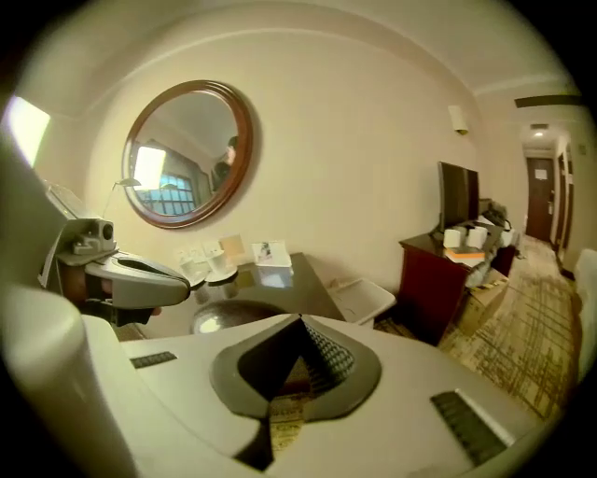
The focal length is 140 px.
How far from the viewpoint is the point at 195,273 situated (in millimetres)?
543

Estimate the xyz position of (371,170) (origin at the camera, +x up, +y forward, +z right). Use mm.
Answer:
(389, 675, 393)

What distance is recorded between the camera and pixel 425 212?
80.8 cm

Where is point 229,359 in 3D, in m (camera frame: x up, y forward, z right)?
(-0.049, 0.044, -0.029)

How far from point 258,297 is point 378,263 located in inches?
29.27

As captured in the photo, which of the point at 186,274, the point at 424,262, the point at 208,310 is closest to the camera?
the point at 208,310

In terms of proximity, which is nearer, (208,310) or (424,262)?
(208,310)

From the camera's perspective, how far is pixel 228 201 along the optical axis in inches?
23.11

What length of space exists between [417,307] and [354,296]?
538 mm

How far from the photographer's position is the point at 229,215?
61.3 cm

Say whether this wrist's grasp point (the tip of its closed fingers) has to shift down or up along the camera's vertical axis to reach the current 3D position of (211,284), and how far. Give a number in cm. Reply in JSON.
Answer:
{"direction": "down", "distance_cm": 12.4}

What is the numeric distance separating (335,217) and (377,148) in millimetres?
479

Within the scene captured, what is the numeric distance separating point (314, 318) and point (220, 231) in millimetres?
662

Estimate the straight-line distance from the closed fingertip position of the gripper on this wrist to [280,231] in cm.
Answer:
58.1

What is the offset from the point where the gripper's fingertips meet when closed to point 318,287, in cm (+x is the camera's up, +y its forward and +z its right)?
(-8.9, 31.6, 6.5)

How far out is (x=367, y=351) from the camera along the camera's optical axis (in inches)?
2.10

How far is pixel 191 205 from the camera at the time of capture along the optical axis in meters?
0.56

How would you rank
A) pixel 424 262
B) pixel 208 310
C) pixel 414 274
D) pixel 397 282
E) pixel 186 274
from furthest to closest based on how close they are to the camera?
pixel 397 282 → pixel 414 274 → pixel 424 262 → pixel 186 274 → pixel 208 310

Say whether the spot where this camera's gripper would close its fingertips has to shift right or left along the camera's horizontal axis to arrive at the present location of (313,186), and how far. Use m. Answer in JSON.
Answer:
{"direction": "right", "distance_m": 0.074}

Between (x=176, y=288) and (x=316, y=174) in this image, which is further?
(x=316, y=174)

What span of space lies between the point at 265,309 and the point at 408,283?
92.1 centimetres

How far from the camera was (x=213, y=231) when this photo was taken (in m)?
0.62

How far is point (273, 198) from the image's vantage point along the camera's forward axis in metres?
0.63

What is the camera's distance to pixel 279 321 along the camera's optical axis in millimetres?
93

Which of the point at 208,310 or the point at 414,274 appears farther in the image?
the point at 414,274

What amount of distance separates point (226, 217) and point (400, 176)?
1.01 meters

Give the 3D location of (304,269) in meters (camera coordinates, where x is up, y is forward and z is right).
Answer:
(-0.110, 0.545, 0.018)
